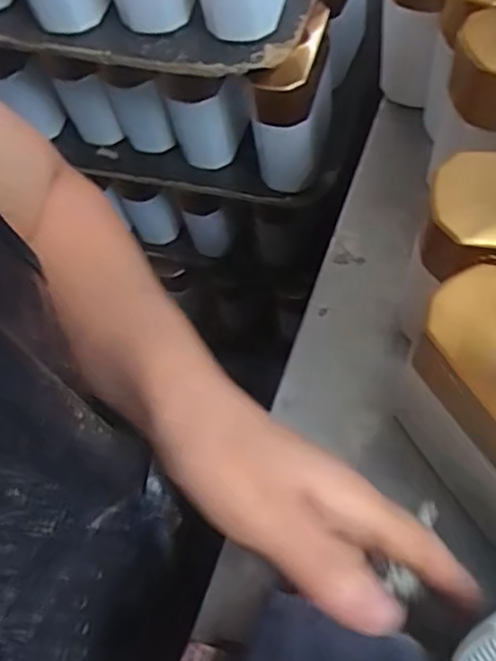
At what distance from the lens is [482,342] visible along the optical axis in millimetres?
261

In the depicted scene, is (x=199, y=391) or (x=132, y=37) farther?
(x=132, y=37)

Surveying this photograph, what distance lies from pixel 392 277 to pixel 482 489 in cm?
14.2

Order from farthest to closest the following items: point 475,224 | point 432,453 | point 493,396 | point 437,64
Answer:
point 437,64 → point 432,453 → point 475,224 → point 493,396

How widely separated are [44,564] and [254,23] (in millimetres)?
377

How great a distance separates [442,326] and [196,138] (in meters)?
0.404

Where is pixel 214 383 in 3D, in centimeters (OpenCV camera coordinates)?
(-1.4, 2.1, 27.5)

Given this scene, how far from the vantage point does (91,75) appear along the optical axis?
1.902 ft

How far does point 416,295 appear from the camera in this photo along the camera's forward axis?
0.402m

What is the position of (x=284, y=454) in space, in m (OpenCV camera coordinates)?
(0.014, 0.047, 0.251)

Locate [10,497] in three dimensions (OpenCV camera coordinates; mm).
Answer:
(-82, 57, 237)

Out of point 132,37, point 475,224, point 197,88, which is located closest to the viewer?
point 475,224

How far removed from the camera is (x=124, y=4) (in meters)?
0.462

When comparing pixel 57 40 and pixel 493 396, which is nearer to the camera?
pixel 493 396

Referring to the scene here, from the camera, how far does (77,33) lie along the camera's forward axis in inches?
18.88

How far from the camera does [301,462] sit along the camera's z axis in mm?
252

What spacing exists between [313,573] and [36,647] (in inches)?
4.11

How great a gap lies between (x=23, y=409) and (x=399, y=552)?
0.153 metres

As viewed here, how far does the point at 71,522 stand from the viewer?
255mm

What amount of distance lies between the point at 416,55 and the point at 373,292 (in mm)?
177

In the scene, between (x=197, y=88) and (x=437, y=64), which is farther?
(x=197, y=88)

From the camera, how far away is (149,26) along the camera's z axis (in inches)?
18.71

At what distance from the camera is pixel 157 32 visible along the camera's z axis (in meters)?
0.477
